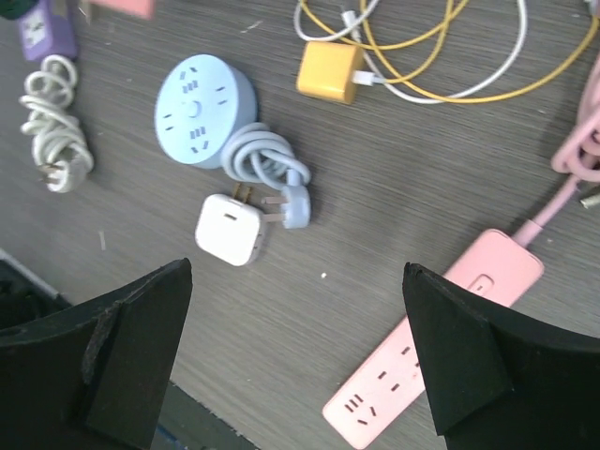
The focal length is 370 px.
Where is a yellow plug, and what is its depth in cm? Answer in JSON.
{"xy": [330, 65], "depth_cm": 28.4}
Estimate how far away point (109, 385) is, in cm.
8.8
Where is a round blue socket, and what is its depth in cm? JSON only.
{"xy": [207, 98], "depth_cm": 32.5}
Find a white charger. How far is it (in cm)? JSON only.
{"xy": [230, 229], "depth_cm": 34.2}
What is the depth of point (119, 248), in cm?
42.3
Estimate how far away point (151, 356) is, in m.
0.111
